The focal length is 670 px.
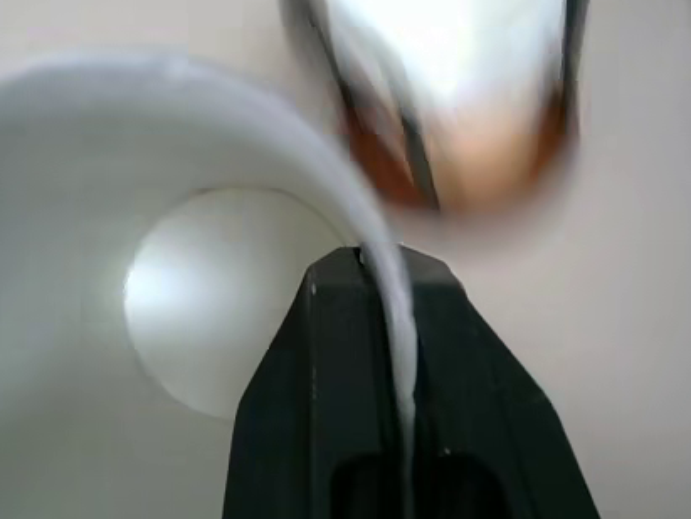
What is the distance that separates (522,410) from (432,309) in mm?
13

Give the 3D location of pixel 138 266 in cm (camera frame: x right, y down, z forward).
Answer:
(-4.3, 0.1, 13.6)

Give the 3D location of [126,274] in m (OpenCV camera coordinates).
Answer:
(-0.046, 0.003, 0.136)

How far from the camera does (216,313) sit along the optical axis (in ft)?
0.446

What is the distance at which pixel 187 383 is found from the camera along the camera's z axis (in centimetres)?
13.7

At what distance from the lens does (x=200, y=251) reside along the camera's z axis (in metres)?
0.134

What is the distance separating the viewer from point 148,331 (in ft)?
0.451

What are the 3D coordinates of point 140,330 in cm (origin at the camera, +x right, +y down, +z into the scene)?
(-4.3, 1.5, 13.7)

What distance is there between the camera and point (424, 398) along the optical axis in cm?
6.4

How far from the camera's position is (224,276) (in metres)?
0.135

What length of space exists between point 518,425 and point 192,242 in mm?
87

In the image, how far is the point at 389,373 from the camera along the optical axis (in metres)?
0.066

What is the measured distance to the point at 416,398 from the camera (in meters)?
0.065

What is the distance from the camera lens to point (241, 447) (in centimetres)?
6.0
